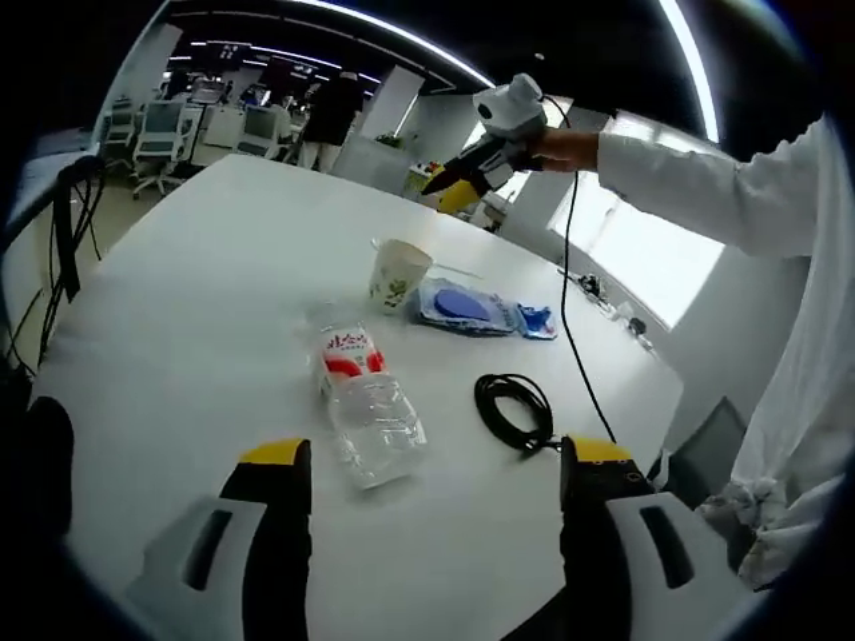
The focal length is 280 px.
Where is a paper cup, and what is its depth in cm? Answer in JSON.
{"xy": [398, 271], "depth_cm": 32.3}
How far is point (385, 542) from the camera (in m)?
0.14
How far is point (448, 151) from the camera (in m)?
4.50
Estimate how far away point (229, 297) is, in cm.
24.0
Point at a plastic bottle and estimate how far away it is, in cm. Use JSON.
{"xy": [364, 401], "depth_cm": 18.0}
